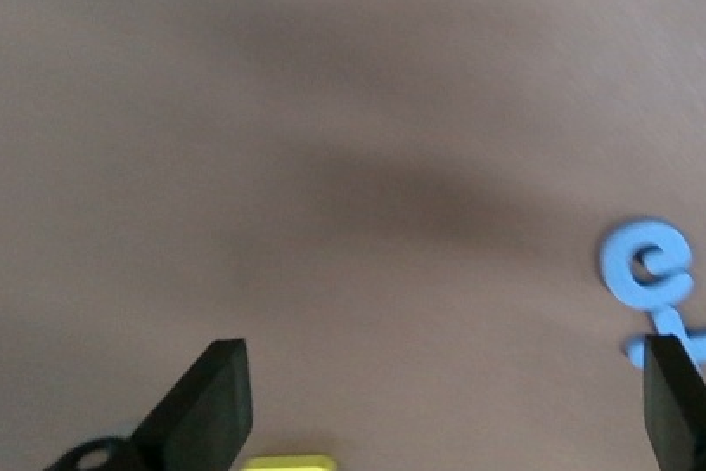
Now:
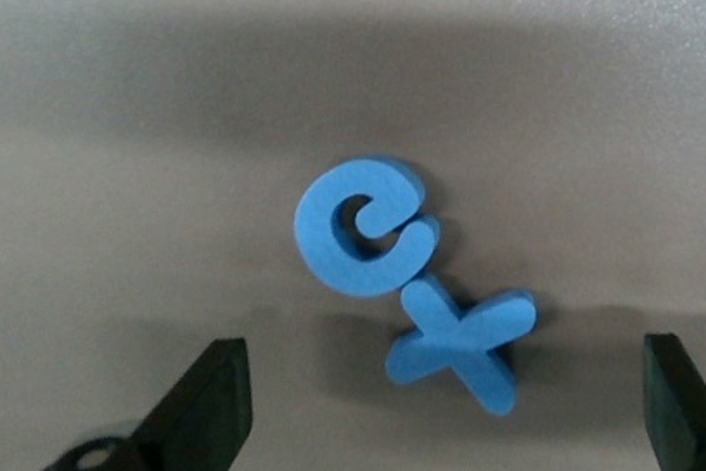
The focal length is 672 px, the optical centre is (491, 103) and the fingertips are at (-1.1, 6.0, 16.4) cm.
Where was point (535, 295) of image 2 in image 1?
out of view
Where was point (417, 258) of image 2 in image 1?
[675, 295]
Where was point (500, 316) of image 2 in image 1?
out of view
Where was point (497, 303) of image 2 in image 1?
out of view
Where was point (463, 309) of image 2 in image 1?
[684, 331]
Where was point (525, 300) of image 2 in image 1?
out of view
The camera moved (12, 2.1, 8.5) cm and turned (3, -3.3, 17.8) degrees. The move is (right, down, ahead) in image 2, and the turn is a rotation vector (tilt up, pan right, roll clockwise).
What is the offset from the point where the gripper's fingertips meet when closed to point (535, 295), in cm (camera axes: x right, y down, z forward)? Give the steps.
Match in image 1: out of view, so can't triangulate
Estimated depth: about 16.0 cm
Right of the camera = (x - centre x) * depth / focal length = (535 - 491) * 16.0 / 672 = 1.0 cm
Down from the camera = (y - centre y) * depth / focal length = (295 - 103) * 16.0 / 672 = 4.6 cm
Offset = (right, down, depth) - fingertips = (1.0, 4.6, 16.0) - (-1.1, 6.0, 16.4) = (2.1, -1.4, -0.4) cm
Between the fingers? maybe
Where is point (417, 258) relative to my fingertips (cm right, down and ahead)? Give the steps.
Match in image 1: (675, 295)
Lens distortion: small
Without the rotation = (675, 295) rotated by (-3, 3.3, -17.8) degrees = (777, 263)
Disparity in x = 777 - 417 = 360 px
Pixels from centre = 777 - 491 = 286 px
Depth = (focal length * move right - pixels from centre * move ahead) / disparity = (672 * 12 - 286 * 8.5) / 360 = (8064 - 2431) / 360 = 5633 / 360 = 15.6 cm
Right of the camera = (x - centre x) * depth / focal length = (417 - 491) * 15.6 / 672 = -1.7 cm
Down from the camera = (y - centre y) * depth / focal length = (258 - 103) * 15.6 / 672 = 3.6 cm
Offset = (right, down, depth) - fingertips = (-1.7, 3.6, 15.6) - (-1.1, 6.0, 16.4) = (-0.6, -2.4, -0.8) cm
Between the fingers? no
